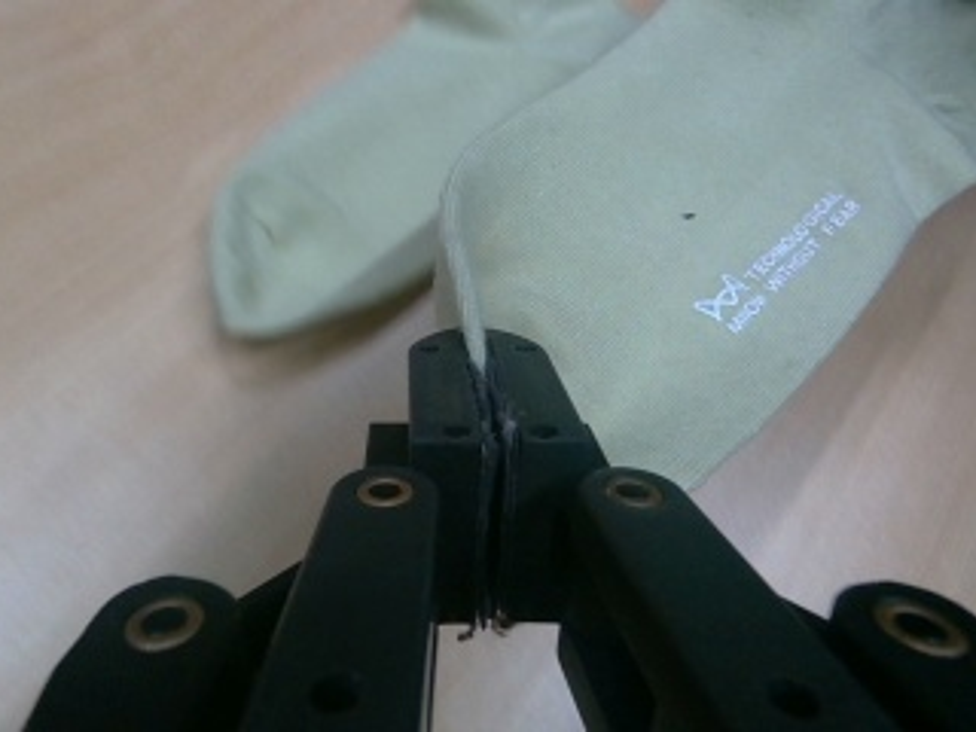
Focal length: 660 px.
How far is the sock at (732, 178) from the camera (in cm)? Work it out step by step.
Real size ≈ 7.4 cm
Edges: (609, 61), (865, 305)
Size in the image = √((865 - 609)² + (305 - 61)²) = 354 px
Distance = focal length × real size / size in the image = 660 × 7.4 / 354 = 13.8 cm
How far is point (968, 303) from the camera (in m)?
0.211
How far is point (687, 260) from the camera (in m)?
0.121
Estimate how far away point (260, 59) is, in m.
0.228
